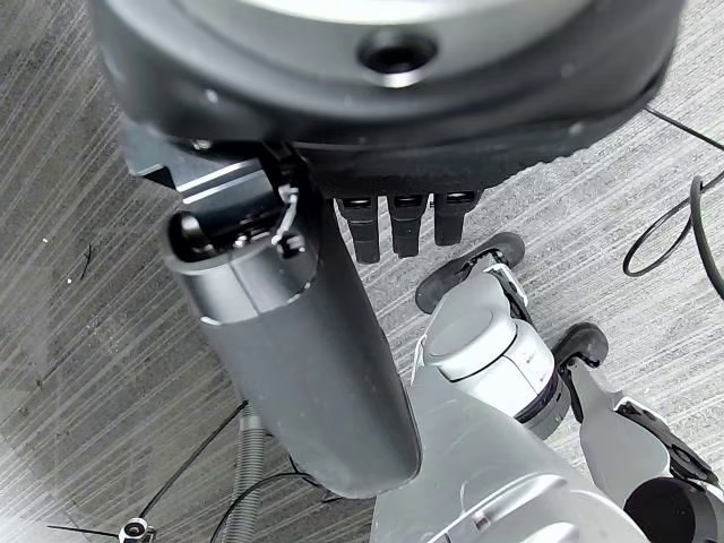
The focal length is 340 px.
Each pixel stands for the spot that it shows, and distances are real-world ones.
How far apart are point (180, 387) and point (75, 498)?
1.875 ft

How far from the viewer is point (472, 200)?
10.8 centimetres

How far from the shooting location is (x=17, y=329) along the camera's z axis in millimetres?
851

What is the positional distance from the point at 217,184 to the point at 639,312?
2.254 ft

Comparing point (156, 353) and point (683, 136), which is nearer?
point (683, 136)

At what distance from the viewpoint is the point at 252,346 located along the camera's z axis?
0.068 m

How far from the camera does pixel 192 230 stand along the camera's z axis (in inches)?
2.49

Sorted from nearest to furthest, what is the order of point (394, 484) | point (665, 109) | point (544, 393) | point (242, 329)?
point (242, 329) < point (394, 484) < point (544, 393) < point (665, 109)

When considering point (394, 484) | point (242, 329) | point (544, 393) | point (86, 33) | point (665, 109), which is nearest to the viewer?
point (242, 329)

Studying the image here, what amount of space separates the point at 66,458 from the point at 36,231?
2.048ft

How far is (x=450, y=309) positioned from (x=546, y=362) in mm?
105

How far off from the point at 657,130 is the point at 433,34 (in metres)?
0.644

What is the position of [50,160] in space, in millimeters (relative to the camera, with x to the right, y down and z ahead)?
(-653, -262, 712)

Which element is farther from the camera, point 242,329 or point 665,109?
point 665,109

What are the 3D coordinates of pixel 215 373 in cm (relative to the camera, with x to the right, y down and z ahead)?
(-32.2, 19.9, 75.5)

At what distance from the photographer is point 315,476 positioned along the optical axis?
0.321 ft

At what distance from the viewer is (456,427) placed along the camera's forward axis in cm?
19.7

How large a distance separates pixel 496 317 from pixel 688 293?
0.471 m

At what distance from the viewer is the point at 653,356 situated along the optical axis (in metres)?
0.562

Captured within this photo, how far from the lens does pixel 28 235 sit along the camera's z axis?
0.772 m

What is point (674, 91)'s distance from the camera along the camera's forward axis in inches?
18.62

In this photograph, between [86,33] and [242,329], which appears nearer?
[242,329]

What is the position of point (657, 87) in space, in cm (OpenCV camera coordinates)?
(5.3, -3.5, 6.0)
